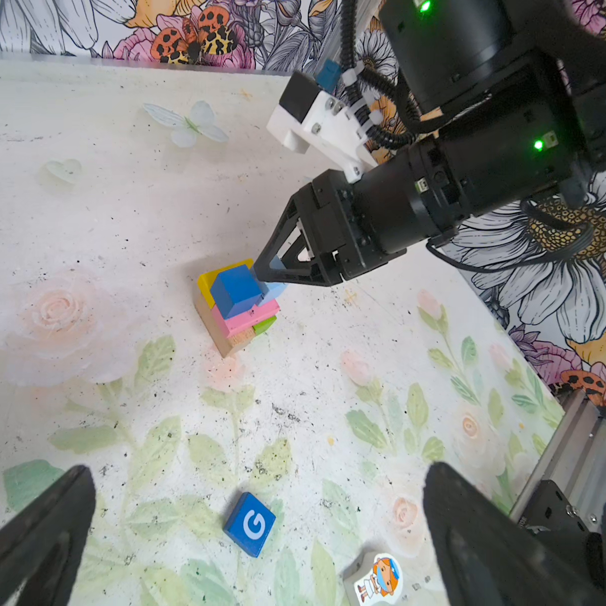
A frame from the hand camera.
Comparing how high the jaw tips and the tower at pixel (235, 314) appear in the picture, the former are lower.
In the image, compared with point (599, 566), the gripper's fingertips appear higher.
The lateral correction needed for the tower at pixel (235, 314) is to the left.
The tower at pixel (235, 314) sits 11.8 inches from the camera.
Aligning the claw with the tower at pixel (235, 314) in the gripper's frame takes 0.8 inches left and 2.5 inches down.
